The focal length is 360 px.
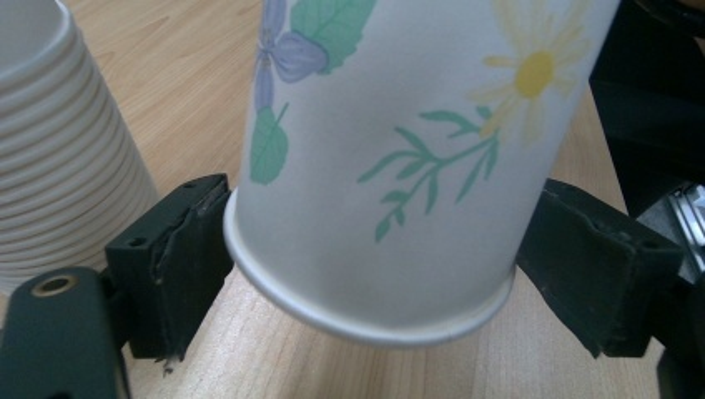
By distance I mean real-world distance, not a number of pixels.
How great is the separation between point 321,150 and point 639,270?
0.06 metres

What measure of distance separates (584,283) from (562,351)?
0.10m

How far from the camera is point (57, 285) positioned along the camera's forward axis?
67 millimetres

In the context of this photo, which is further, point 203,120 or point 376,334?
point 203,120

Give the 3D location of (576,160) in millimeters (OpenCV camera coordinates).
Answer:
(153, -27, 246)

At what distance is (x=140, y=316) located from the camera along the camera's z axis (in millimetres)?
70

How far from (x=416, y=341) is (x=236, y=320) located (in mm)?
109

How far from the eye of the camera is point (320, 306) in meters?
0.07

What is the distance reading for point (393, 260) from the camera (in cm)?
6.4

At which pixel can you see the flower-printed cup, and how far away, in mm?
(399, 157), 57 mm

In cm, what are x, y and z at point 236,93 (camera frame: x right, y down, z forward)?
(-8.4, -7.7, 26.1)

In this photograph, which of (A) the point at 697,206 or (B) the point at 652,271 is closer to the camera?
(B) the point at 652,271

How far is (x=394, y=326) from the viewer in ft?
0.23

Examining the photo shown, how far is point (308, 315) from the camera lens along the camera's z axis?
0.07m

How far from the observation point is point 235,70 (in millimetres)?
281

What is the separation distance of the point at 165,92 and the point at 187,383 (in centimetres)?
20.0

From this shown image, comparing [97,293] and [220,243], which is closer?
[97,293]

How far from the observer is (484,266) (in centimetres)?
7.0
